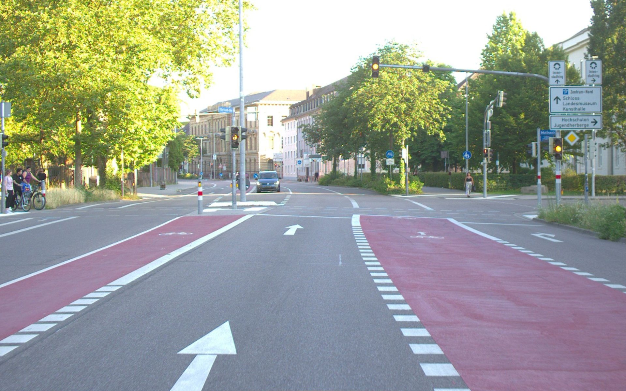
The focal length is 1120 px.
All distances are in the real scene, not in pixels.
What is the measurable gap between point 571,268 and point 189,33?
5660 centimetres

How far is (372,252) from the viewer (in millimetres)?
20148

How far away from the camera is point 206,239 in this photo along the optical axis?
23.0 m

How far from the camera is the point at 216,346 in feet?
31.2

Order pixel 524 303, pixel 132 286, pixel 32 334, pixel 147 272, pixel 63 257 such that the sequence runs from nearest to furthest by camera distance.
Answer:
pixel 32 334, pixel 524 303, pixel 132 286, pixel 147 272, pixel 63 257

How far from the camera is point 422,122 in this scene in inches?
2919

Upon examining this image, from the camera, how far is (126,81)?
59.5 m

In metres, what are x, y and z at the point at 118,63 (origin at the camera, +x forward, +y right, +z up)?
(58.04, -9.99, 6.61)

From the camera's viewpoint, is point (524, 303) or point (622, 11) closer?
point (524, 303)

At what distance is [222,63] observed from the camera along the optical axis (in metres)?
72.1

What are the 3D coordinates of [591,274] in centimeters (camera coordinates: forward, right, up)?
(1714, 431, -127)

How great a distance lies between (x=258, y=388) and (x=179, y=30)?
63.8m

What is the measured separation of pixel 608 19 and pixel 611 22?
524mm

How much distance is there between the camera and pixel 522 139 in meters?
76.6

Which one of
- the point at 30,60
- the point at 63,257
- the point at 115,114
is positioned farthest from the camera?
the point at 115,114

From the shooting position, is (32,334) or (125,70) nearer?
(32,334)

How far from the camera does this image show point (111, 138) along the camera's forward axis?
62126 millimetres

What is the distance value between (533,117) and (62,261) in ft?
201

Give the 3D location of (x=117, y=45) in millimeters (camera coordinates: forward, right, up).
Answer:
(60660, -10496, 7902)

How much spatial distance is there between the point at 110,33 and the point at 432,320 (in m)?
51.0

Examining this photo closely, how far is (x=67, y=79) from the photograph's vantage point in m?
56.8

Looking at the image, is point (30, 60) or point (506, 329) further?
point (30, 60)

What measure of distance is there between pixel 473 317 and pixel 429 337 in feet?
4.39
